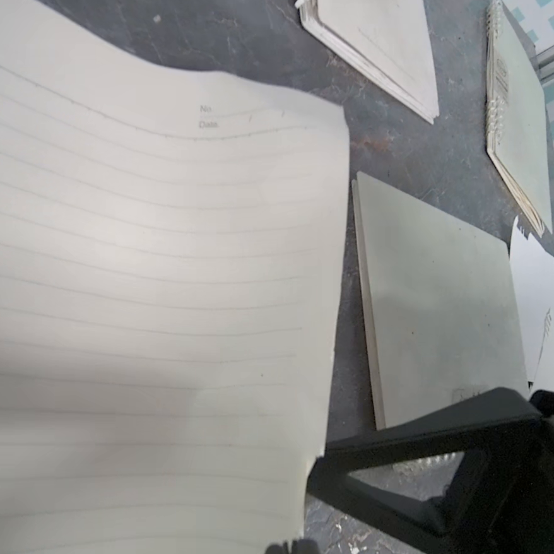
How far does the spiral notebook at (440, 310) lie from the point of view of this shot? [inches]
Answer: 11.0
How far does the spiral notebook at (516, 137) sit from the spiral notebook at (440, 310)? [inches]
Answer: 11.2
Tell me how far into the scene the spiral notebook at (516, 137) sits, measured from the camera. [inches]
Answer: 17.7
